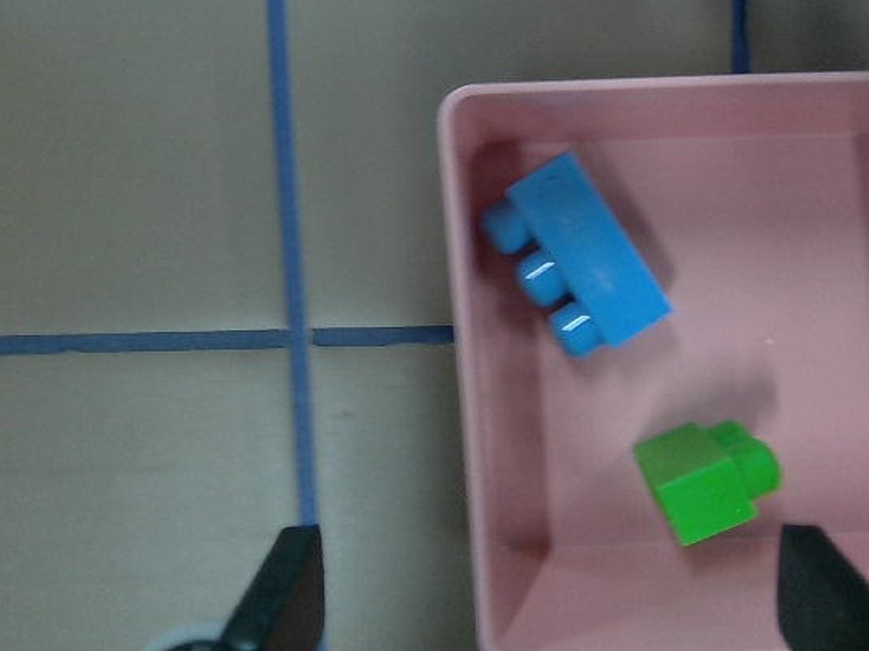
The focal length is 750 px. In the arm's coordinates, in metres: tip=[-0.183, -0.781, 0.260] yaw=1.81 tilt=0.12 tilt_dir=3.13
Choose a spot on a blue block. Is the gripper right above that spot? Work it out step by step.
Blue block: at (584, 265)
Spot straight below the gripper: (511, 374)
Gap right in the image ≈ 0.037 m
Gap up in the image ≈ 0.058 m
Image right, in the arm's axes = (cos(yaw), sin(yaw)) = (cos(1.81), sin(1.81)) = (-0.237, 0.972)
Image up, in the arm's axes = (-sin(yaw), cos(yaw)) = (-0.972, -0.237)
Move = gap right × image right + gap up × image up = 0.037 × (-0.237, 0.972) + 0.058 × (-0.972, -0.237) = (-0.065, 0.022) m
Goal = tip + move = (-0.183, -0.781) + (-0.065, 0.022) = (-0.248, -0.759) m
Length of the move = √((-0.065)² + 0.022²) = 0.069 m
Lined up (within 0.02 m)? 0.069 ≥ 0.02, so no
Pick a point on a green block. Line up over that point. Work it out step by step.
Green block: at (706, 474)
Spot straight below the gripper: (511, 374)
Gap right in the image ≈ 0.088 m
Gap up in the image ≈ -0.041 m
Image right, in the arm's axes = (cos(yaw), sin(yaw)) = (cos(1.81), sin(1.81)) = (-0.237, 0.972)
Image up, in the arm's axes = (-sin(yaw), cos(yaw)) = (-0.972, -0.237)
Move = gap right × image right + gap up × image up = 0.088 × (-0.237, 0.972) + (-0.041) × (-0.972, -0.237) = (0.019, 0.095) m
Goal = tip + move = (-0.183, -0.781) + (0.019, 0.095) = (-0.164, -0.686) m
Length of the move = √(0.019² + 0.095²) = 0.097 m
Lined up to begin with (within 0.02 m)? 0.097 ≥ 0.02, so no
